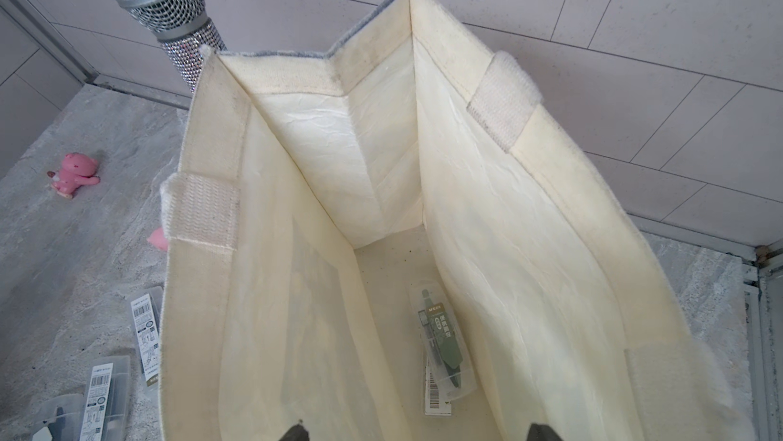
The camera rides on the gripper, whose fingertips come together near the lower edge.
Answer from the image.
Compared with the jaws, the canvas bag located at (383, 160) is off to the left.
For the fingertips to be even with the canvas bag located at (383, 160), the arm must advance 0.227 m.
